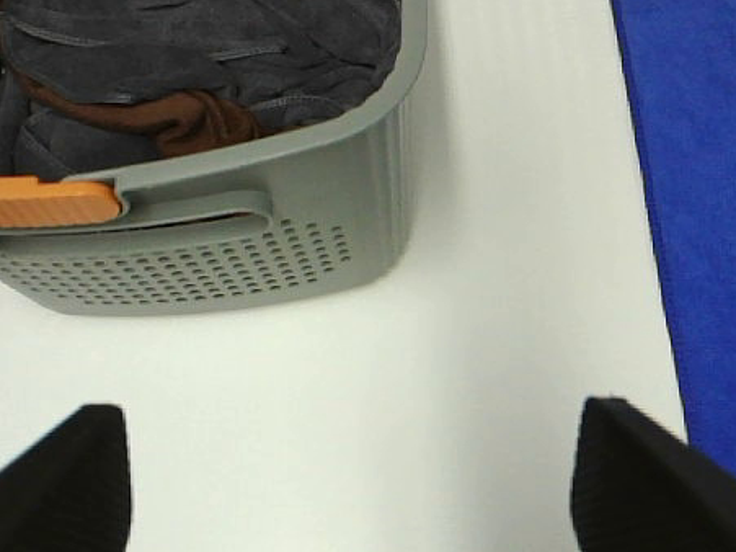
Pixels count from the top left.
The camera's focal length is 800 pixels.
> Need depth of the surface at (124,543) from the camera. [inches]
Approximately 4.7 inches
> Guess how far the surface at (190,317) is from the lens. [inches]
Approximately 18.6 inches
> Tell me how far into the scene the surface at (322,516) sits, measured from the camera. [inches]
Approximately 16.7 inches
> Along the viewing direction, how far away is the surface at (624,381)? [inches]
Approximately 17.2 inches
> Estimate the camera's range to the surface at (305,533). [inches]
Approximately 16.7 inches
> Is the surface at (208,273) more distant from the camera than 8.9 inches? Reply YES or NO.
YES
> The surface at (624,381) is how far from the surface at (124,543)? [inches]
Approximately 14.3 inches
